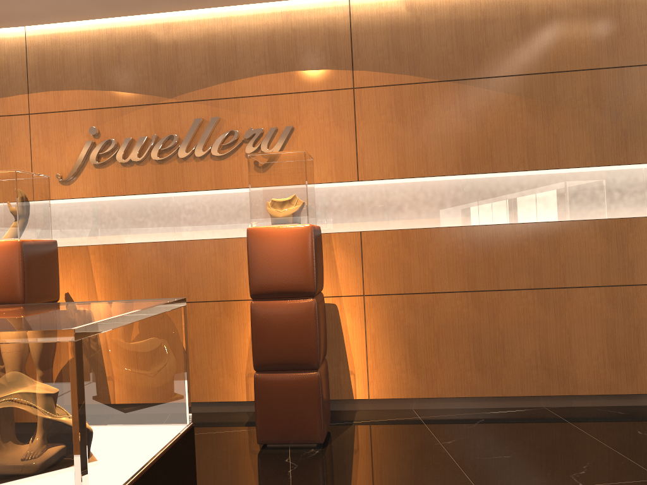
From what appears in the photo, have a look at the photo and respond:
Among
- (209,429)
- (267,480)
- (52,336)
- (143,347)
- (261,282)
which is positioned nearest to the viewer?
(52,336)

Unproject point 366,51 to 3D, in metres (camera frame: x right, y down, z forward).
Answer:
(0.35, -1.53, 4.48)

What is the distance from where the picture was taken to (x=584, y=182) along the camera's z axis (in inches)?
169

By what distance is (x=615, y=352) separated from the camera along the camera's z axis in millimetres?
4276

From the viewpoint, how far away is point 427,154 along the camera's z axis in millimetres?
4430

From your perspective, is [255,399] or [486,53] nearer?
[255,399]

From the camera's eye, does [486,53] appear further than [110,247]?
No

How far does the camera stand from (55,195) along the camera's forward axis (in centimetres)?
478

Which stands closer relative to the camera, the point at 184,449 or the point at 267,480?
the point at 184,449

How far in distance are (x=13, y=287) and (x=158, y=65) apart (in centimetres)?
209

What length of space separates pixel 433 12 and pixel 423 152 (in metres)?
1.10

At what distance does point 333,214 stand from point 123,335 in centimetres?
333

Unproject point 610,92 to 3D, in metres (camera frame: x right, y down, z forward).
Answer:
(2.19, -1.15, 4.28)

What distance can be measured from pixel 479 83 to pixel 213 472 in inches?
134

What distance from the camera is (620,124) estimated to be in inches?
168

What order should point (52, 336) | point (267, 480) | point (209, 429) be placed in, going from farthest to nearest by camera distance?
1. point (209, 429)
2. point (267, 480)
3. point (52, 336)

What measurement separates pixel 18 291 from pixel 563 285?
4.02 m

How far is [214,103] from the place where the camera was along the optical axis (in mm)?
4619

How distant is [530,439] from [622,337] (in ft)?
3.97

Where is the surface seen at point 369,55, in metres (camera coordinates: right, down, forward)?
(0.37, -1.50, 4.48)

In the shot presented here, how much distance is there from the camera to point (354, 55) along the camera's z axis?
4491 millimetres

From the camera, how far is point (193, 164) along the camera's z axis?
4642 millimetres

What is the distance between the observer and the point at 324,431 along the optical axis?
3748 mm
